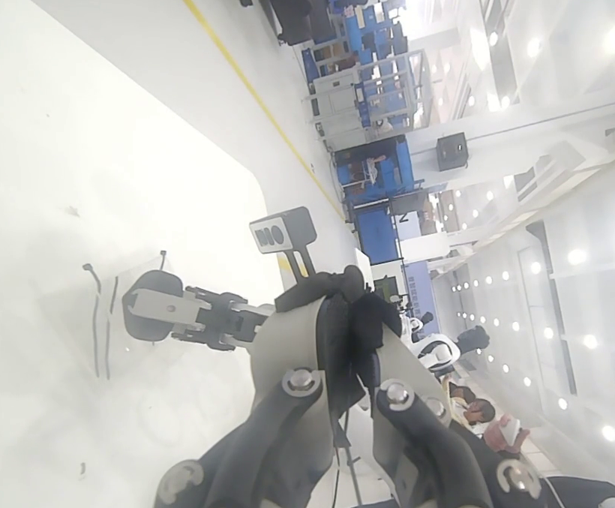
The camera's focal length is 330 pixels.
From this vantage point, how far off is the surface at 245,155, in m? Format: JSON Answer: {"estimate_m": 2.595}
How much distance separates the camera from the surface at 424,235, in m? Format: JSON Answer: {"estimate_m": 6.220}
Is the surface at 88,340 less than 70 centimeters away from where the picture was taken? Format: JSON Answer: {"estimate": true}
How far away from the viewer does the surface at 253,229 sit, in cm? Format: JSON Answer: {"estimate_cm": 35.5}
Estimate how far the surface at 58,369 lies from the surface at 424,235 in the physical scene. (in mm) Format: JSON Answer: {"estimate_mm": 6456}
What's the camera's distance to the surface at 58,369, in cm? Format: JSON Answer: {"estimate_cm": 27.1}
